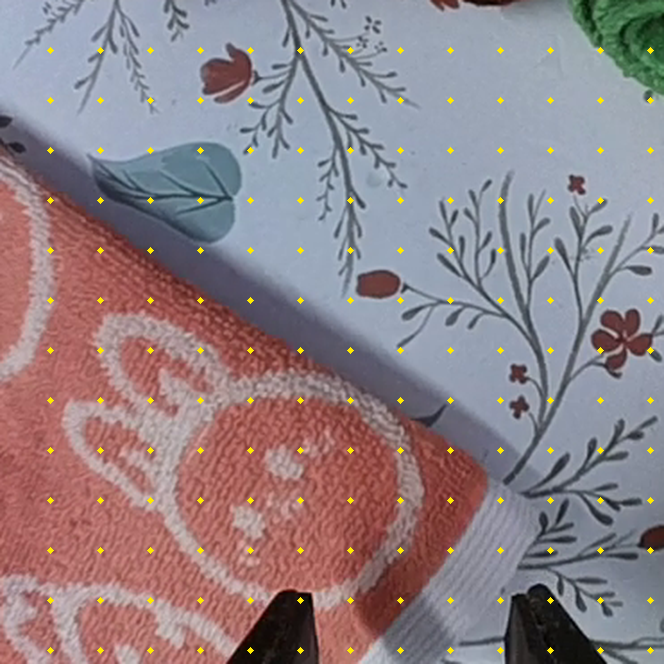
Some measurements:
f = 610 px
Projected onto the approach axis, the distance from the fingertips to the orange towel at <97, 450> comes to 24 mm.
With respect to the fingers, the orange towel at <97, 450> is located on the left.
